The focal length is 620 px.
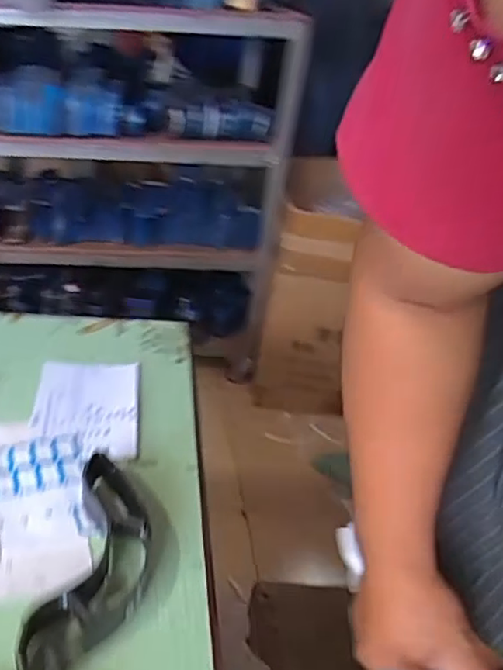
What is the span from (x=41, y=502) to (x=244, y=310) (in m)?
1.451

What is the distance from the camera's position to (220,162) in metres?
1.620

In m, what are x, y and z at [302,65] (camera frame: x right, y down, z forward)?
(0.113, -0.652, 1.581)

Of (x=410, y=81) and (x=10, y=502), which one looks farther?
(x=10, y=502)

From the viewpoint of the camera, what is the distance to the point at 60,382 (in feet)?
2.086

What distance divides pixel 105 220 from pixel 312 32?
68.5 cm

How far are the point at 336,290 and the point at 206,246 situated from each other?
37.2cm

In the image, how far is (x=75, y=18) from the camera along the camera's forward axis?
4.387ft

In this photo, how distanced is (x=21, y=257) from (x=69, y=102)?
0.431m

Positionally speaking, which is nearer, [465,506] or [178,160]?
[465,506]

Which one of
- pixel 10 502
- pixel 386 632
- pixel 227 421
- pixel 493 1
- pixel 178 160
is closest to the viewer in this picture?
pixel 493 1

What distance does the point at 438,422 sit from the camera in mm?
432

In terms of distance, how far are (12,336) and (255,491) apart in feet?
3.502

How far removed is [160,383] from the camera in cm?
66.3

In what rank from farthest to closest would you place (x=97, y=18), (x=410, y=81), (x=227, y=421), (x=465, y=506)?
(x=227, y=421), (x=97, y=18), (x=465, y=506), (x=410, y=81)

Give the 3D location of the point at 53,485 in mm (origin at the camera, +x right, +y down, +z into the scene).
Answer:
(-168, 129, 505)

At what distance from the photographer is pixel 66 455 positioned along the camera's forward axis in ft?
1.755

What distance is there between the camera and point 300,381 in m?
1.756

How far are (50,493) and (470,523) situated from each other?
351 millimetres

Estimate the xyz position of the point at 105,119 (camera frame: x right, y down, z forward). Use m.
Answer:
(-0.360, -0.528, 1.510)

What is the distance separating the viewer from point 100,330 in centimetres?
73.7

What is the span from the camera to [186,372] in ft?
2.238

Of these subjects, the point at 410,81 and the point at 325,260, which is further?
the point at 325,260
